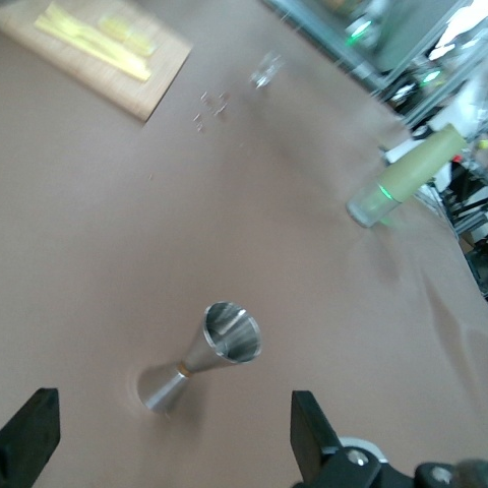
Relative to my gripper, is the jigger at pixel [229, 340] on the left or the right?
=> right
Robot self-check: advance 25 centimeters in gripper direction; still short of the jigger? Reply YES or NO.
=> NO
